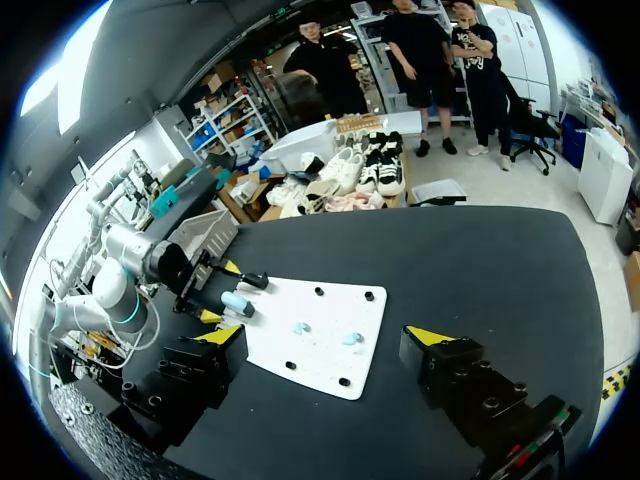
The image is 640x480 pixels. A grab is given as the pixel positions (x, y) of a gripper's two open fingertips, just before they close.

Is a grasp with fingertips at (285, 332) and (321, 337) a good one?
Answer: Yes

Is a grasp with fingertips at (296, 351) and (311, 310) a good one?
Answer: Yes

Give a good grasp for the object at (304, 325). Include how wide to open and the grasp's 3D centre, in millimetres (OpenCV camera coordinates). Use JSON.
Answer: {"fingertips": [[299, 340], [308, 320]], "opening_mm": 32, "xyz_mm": [-29, 113, 284]}

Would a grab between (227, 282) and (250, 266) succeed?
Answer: No

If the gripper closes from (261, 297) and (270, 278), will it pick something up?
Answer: No

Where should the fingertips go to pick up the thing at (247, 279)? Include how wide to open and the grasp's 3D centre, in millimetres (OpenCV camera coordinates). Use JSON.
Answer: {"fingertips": [[231, 285], [241, 259]], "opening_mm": 61, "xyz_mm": [-166, 39, 371]}

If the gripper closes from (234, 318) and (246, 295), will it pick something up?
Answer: Yes

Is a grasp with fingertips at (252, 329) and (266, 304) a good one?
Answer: No

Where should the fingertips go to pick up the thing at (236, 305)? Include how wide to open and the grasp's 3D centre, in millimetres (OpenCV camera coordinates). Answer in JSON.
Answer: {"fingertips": [[235, 318], [246, 296]], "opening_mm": 45, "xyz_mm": [-145, 98, 339]}

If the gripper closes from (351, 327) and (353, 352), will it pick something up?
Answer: Yes

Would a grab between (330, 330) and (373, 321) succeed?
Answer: No

